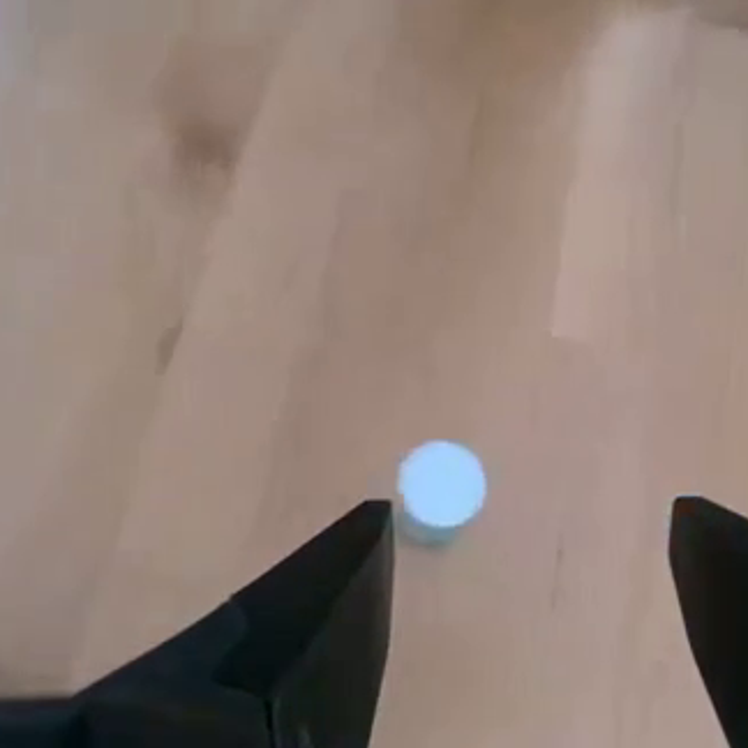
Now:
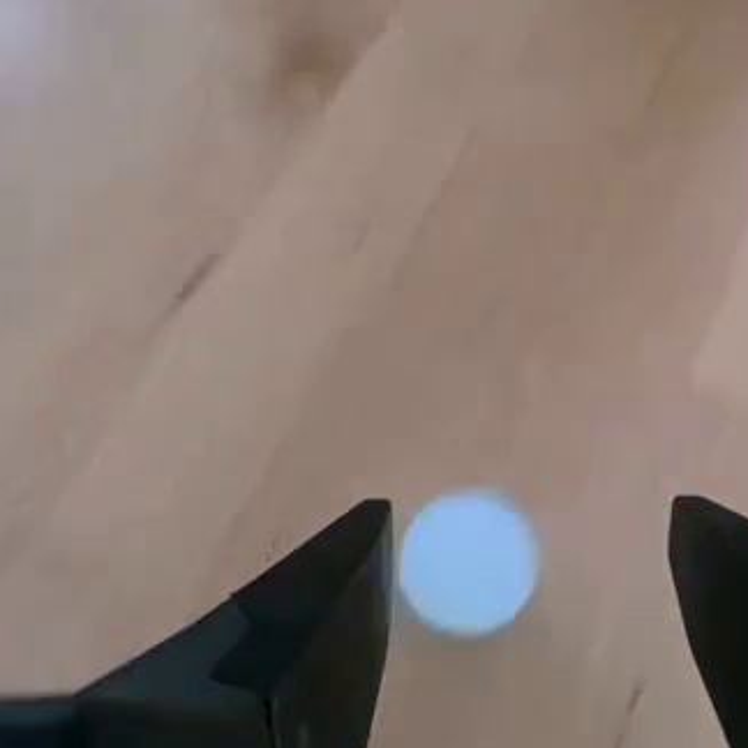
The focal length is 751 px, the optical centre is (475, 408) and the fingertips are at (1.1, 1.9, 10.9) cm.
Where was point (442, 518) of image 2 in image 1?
[419, 462]
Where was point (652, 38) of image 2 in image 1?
[469, 61]
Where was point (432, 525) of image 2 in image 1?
[414, 468]
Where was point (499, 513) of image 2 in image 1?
[456, 451]
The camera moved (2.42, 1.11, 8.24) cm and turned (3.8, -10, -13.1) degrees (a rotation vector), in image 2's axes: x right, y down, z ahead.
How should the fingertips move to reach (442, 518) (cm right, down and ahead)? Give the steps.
Same point in image 1: (419, 462)
Lens distortion: small
Without the rotation = (419, 462) rotated by (-3.8, 10, 13.1) degrees = (533, 513)
Parallax in x = 533 - 442 = 91 px
Pixels from centre = 533 - 475 = 58 px
Depth = (focal length · move right - pixels from centre · move ahead) / parallax = (751 · 2.42 - 58 · 8.24) / 91 = (1817.42 - 477.92) / 91 = 1339.5 / 91 = 14.7 cm
Right of the camera = (x - centre x) · depth / focal length = (442 - 475) · 14.7 / 751 = -0.6 cm
Down from the camera = (y - centre y) · depth / focal length = (518 - 408) · 14.7 / 751 = 2.2 cm
From the fingertips = (right, down, depth) - fingertips = (-0.6, 2.2, 14.7) - (1.1, 1.9, 10.9) = (-1.7, 0.3, 3.8) cm
Would closing now pinch that exact spot? no
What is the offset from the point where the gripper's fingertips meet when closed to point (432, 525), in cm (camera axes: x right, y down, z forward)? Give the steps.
Same point in image 1: (414, 468)
Lens distortion: small
Without the rotation = (414, 468) rotated by (-3.8, 10, 13.1) degrees = (526, 518)
Parallax in x = 526 - 432 = 94 px
Pixels from centre = 526 - 475 = 51 px
Depth = (focal length · move right - pixels from centre · move ahead) / parallax = (751 · 2.42 - 51 · 8.24) / 94 = (1817.42 - 420.24) / 94 = 1397.18 / 94 = 14.9 cm
Right of the camera = (x - centre x) · depth / focal length = (432 - 475) · 14.9 / 751 = -0.9 cm
Down from the camera = (y - centre y) · depth / focal length = (525 - 408) · 14.9 / 751 = 2.3 cm
From the fingertips = (right, down, depth) - fingertips = (-0.9, 2.3, 14.9) - (1.1, 1.9, 10.9) = (-2.0, 0.4, 4.0) cm
Would closing now pinch that exact spot? no
